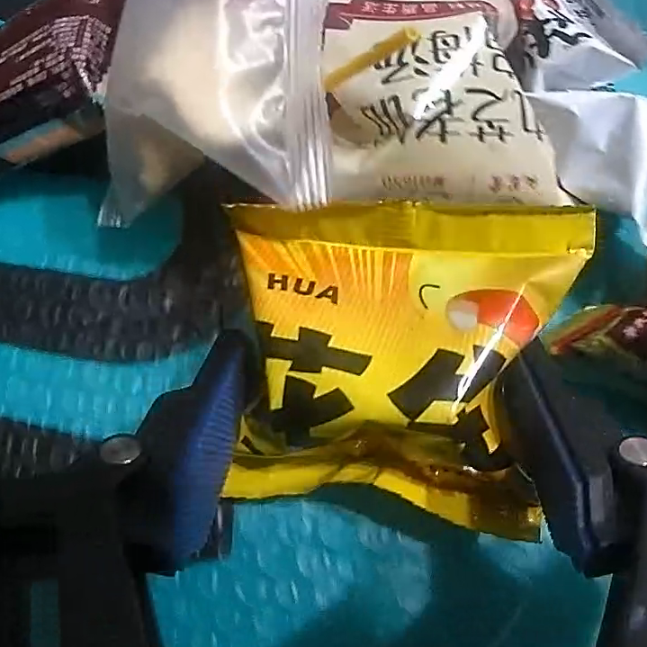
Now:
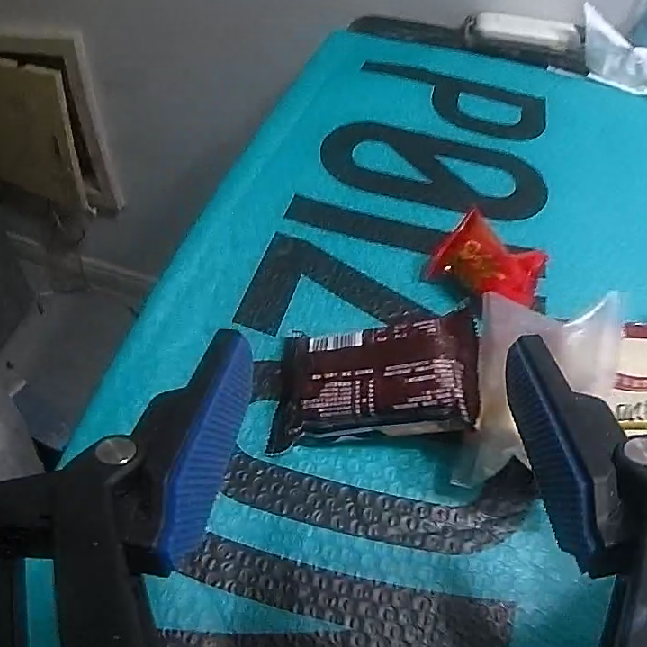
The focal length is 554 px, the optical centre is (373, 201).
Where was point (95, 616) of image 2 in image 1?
on the gripper
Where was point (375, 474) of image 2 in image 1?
[19, 240]
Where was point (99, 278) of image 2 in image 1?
out of view
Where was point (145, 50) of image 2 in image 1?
out of view
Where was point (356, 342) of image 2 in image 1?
out of view
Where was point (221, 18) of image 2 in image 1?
out of view
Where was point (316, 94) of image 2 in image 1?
out of view
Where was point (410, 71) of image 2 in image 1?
out of view
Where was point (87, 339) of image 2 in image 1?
out of view
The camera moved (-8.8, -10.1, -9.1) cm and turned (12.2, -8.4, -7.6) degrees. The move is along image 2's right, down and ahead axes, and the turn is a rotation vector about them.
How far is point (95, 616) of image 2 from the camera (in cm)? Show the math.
Match in image 1: it moves with the camera, so can't triangulate
Estimated depth ≈ 4.3 cm
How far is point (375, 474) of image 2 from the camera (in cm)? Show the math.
Match in image 1: (19, 240)
Lens distortion: too large to triangulate
Estimated depth ≈ 24.0 cm
